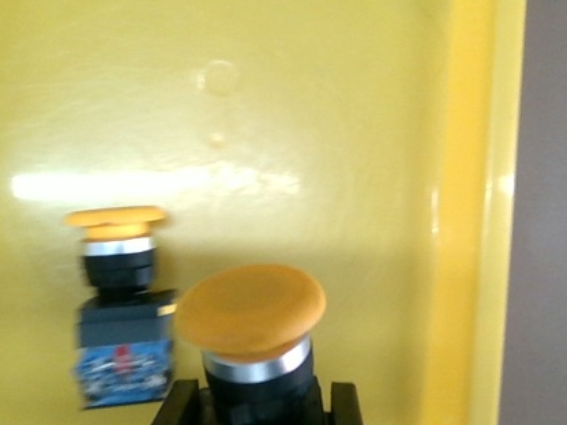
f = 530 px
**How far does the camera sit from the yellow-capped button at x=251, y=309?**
approx. 142mm

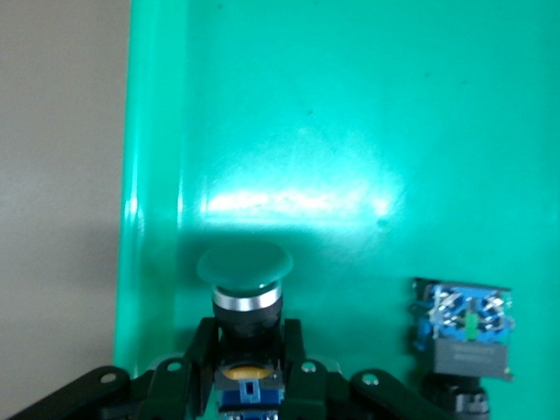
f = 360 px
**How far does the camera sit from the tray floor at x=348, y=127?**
approx. 191mm

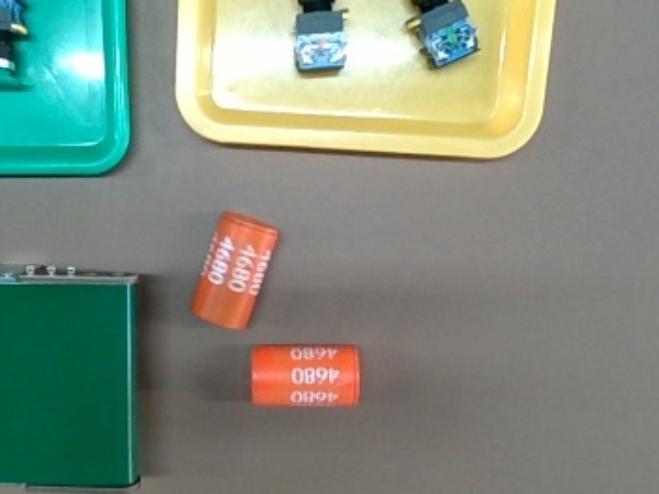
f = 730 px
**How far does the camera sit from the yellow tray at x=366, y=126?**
approx. 549mm

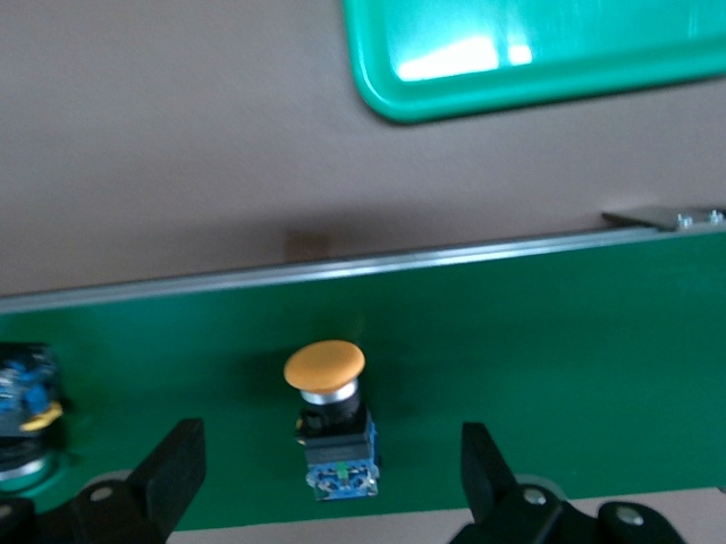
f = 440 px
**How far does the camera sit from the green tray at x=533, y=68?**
approx. 251mm

